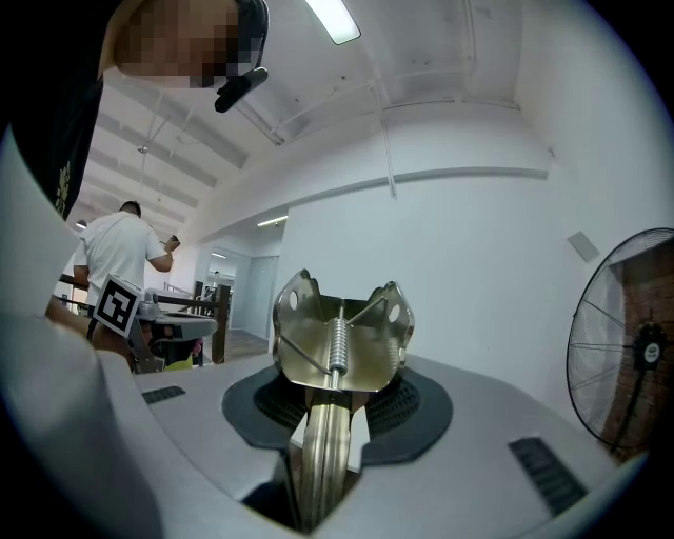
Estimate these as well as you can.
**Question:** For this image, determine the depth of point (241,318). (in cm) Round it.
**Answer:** Looks like 449 centimetres.

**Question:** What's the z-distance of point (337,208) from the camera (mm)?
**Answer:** Depth: 1253 millimetres.

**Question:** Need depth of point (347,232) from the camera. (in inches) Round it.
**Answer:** The depth is 46 inches.

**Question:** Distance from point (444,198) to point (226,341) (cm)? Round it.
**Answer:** It comes to 463 centimetres.

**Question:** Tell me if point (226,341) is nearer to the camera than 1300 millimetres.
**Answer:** No

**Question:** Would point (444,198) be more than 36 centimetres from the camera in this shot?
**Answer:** Yes

